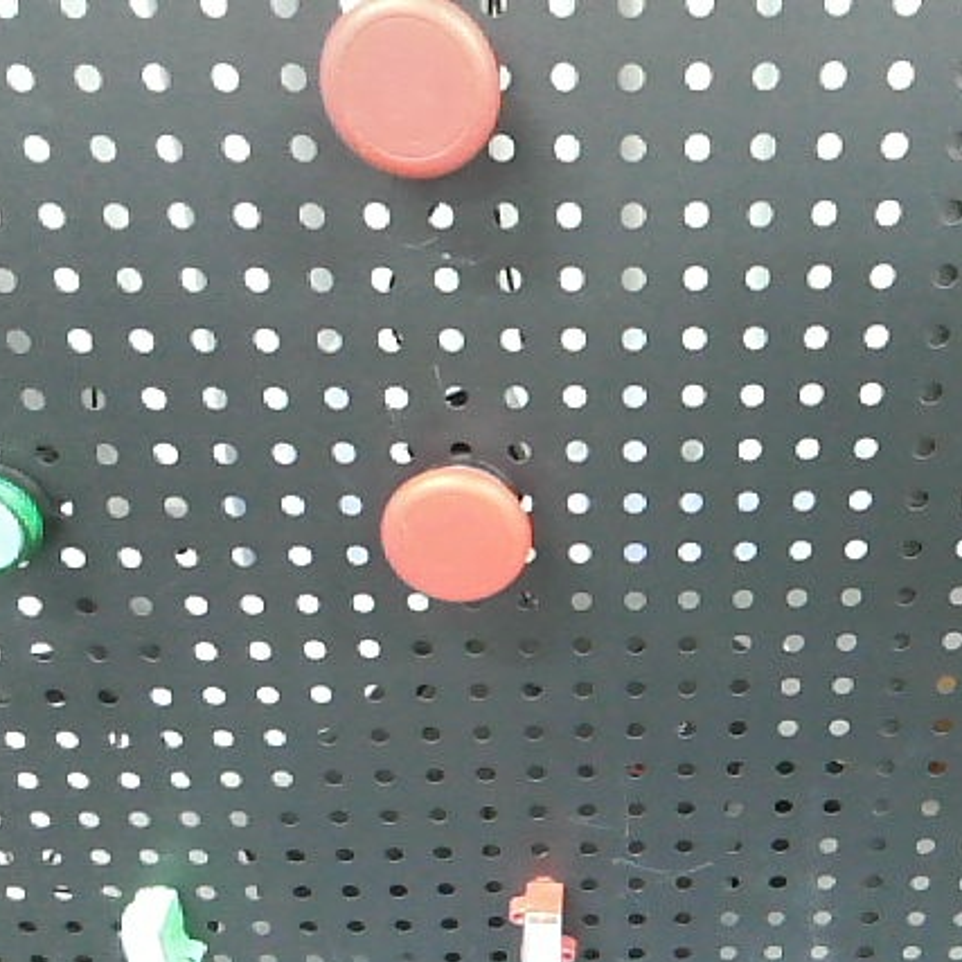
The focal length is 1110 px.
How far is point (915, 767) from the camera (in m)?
0.352
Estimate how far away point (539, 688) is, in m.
0.336
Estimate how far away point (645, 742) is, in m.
0.346
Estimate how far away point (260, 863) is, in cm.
36.6
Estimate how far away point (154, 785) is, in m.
0.351
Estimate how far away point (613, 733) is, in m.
0.344
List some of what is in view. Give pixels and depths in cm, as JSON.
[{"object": "black perforated pegboard panel", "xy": [859, 384], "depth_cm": 29.4}]
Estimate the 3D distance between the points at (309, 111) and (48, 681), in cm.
18.9
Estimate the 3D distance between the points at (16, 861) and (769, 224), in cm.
31.3
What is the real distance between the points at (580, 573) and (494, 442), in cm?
4.7
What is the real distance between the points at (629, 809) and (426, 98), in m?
0.222
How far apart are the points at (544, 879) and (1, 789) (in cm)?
17.5
